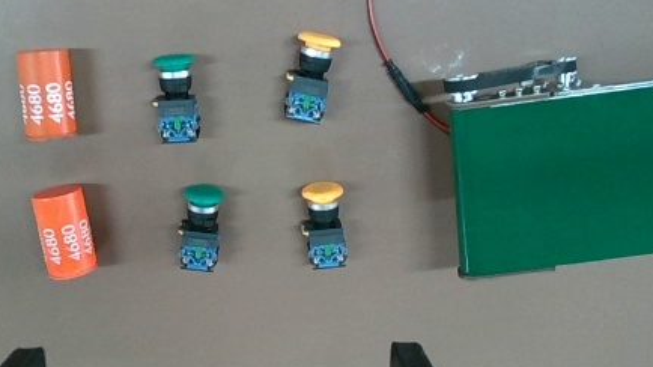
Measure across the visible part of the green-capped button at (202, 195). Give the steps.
Real size: about 3.8 cm
Endpoints: (184, 195), (224, 195)
Size in the image = 224 - 184 = 40 px
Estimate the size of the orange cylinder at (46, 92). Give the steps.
Real size: about 7.6 cm
Endpoints: (42, 50), (51, 137)
Size in the image = sqrt((51 - 42)^2 + (137 - 50)^2) = 87 px
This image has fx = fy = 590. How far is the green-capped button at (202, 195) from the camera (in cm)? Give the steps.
Depth = focal length * real size / size in the image = 590 * 3.8 / 40 = 56.0 cm
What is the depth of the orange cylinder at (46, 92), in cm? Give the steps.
Depth = focal length * real size / size in the image = 590 * 7.6 / 87 = 51.5 cm
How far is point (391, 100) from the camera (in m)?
0.549
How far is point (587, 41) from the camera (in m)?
0.534
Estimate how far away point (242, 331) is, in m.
0.599
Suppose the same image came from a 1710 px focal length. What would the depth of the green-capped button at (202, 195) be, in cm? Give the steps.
Depth = focal length * real size / size in the image = 1710 * 3.8 / 40 = 162.4 cm
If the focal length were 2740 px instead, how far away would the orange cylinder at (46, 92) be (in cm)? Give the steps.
Depth = focal length * real size / size in the image = 2740 * 7.6 / 87 = 239.4 cm
